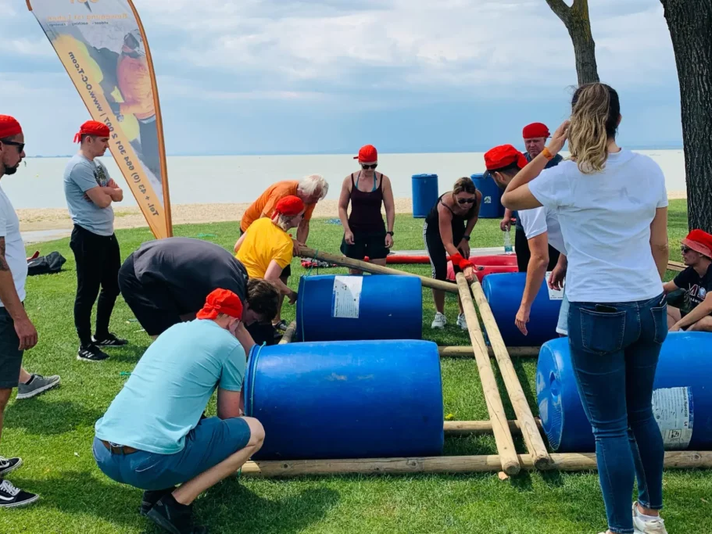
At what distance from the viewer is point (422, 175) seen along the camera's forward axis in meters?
18.5

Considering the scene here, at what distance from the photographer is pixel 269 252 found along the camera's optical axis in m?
5.50

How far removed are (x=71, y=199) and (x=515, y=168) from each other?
4.14m

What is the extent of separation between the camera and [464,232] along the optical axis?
716cm

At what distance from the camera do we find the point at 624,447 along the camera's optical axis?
2821 mm

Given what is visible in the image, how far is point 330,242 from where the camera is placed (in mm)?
13810

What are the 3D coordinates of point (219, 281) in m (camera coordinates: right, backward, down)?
(-0.88, -4.44, 0.10)

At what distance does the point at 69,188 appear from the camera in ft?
21.0

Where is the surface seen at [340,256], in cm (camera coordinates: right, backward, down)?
(-16, -696, -10)

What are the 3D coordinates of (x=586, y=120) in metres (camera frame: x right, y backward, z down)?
(0.90, -2.69, -0.58)

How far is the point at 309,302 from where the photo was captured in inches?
247

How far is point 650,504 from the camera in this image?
3.06 metres

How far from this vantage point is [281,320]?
744cm

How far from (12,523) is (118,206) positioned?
97.7 ft

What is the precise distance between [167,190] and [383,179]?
365cm

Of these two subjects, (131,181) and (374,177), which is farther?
(131,181)

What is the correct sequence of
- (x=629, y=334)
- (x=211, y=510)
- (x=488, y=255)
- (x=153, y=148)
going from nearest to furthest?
1. (x=629, y=334)
2. (x=211, y=510)
3. (x=153, y=148)
4. (x=488, y=255)

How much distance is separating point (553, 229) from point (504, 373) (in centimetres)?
108

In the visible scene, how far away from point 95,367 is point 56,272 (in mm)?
6005

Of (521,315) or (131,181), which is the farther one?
(131,181)

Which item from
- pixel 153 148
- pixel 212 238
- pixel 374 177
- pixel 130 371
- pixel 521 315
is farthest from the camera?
pixel 212 238

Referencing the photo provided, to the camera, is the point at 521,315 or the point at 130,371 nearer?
the point at 521,315

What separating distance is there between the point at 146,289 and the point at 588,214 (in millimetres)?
3131
